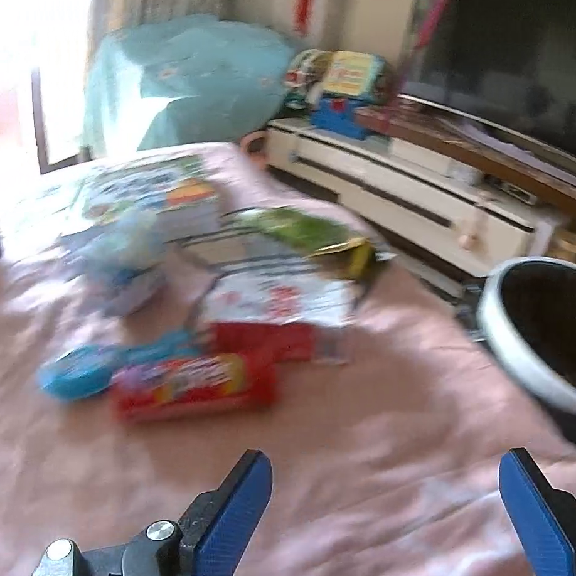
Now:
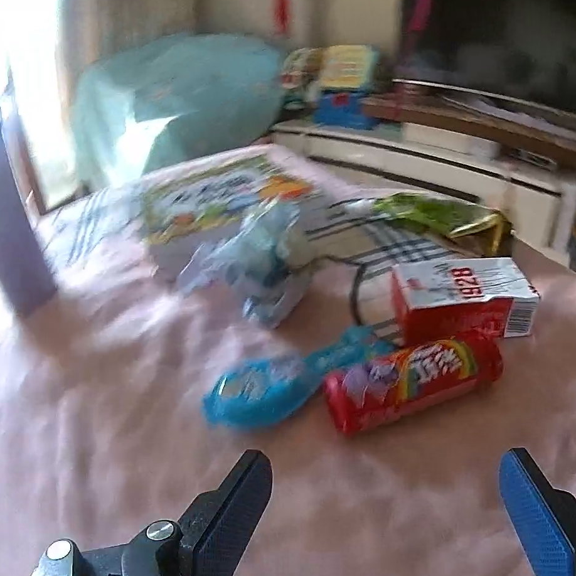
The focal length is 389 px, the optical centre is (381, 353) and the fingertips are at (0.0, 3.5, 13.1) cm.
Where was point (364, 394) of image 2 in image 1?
[134, 389]
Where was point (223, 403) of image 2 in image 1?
[52, 375]
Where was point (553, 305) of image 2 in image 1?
[390, 339]
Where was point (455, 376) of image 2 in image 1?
[220, 390]
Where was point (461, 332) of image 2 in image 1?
[257, 350]
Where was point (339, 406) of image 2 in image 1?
[119, 395]
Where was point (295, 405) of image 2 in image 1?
[98, 387]
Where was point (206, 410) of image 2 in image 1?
[42, 378]
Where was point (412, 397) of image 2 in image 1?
[174, 401]
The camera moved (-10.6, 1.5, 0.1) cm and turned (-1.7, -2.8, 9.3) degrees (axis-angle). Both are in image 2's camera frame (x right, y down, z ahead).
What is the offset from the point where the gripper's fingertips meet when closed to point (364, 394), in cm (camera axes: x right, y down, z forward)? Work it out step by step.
In image 1: (134, 389)
Lens distortion: too large to triangulate
Depth by eye ≈ 17.3 cm
Right of the camera = (x - centre x) · depth / focal length = (364 - 381) · 17.3 / 389 = -0.8 cm
Down from the camera = (y - centre y) · depth / focal length = (394 - 353) · 17.3 / 389 = 1.8 cm
Offset = (right, down, depth) - fingertips = (-0.8, 1.8, 17.3) - (0.0, 3.5, 13.1) = (-0.8, -1.7, 4.2) cm
Between the fingers? no
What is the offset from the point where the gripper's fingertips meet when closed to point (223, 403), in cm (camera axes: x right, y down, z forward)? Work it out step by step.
In image 1: (52, 375)
Lens distortion: too large to triangulate
Depth by eye ≈ 17.7 cm
Right of the camera ≈ -7.7 cm
Down from the camera ≈ 2.4 cm
Offset = (right, down, depth) - fingertips = (-7.7, 2.4, 17.7) - (0.0, 3.5, 13.1) = (-7.7, -1.1, 4.6) cm
Between the fingers? no
